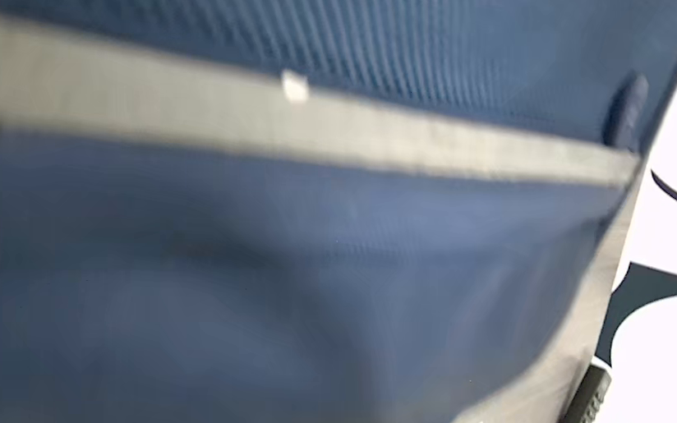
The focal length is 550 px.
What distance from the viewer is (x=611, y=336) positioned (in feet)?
2.273

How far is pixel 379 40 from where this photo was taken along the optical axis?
78mm

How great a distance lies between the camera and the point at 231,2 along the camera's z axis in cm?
6.0

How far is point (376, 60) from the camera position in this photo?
78 mm

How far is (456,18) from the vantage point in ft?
0.291

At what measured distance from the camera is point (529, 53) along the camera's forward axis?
11.1cm
